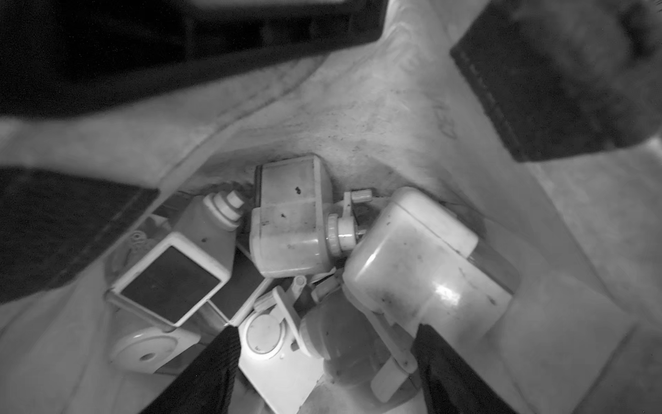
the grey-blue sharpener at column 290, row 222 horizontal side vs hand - Left
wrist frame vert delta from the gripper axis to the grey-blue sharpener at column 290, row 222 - Up 7 millimetres
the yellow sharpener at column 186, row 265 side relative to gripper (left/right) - Left
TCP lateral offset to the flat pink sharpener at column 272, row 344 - Left 47 millimetres
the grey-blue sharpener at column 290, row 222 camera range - 160 millimetres
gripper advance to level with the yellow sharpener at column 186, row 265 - 52 millimetres
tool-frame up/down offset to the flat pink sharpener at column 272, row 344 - Down 90 millimetres
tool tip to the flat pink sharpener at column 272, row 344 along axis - 58 millimetres
